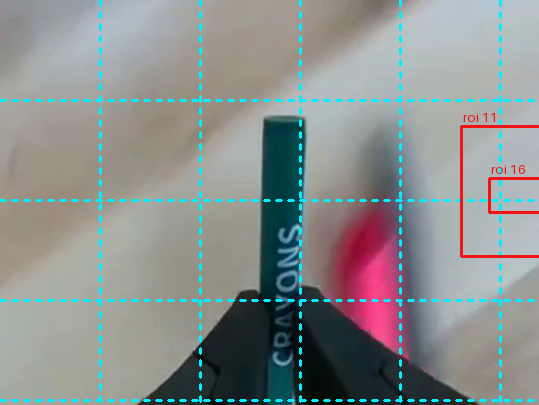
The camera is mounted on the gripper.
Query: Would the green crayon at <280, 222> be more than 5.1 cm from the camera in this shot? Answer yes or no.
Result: yes
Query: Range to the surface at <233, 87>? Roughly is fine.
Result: about 14 cm
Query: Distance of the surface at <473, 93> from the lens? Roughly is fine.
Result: about 15 cm
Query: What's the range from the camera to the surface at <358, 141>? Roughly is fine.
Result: about 15 cm
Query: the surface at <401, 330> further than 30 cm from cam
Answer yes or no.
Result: no
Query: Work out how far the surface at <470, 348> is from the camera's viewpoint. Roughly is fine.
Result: about 16 cm
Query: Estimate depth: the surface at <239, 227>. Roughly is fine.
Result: about 15 cm
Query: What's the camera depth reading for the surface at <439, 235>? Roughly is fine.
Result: about 16 cm
